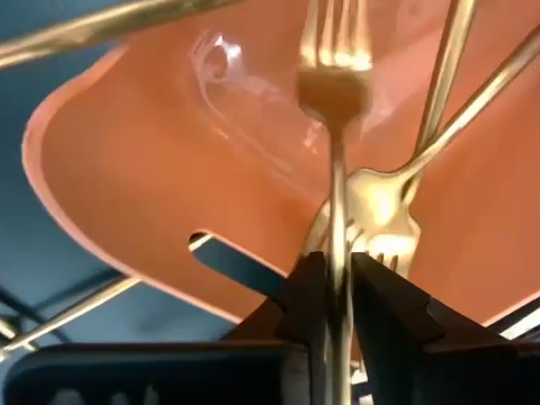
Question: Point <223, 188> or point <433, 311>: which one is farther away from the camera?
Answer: point <223, 188>

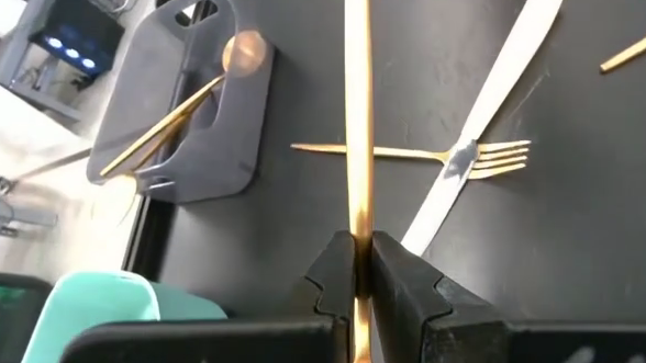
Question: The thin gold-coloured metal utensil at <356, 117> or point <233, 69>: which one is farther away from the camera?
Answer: point <233, 69>

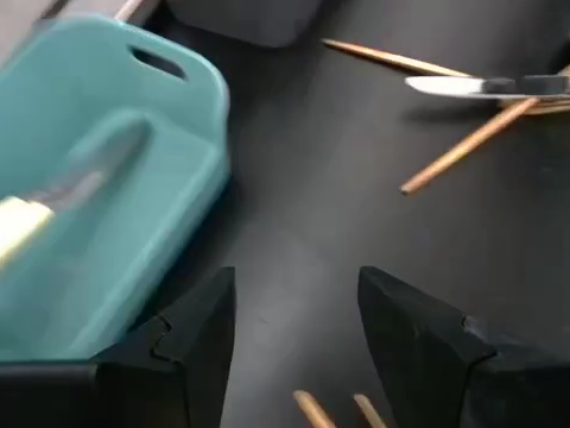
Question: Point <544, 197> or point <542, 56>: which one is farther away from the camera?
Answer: point <542, 56>

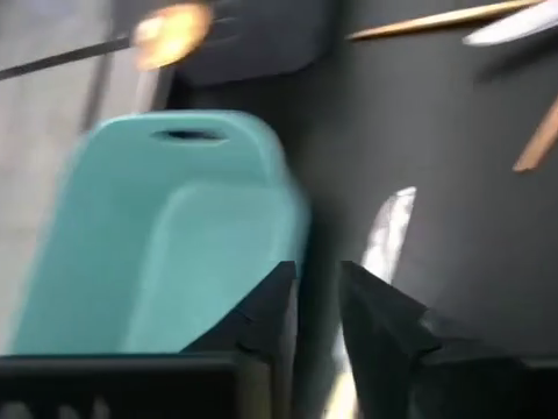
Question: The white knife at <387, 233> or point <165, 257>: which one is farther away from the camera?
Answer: point <165, 257>

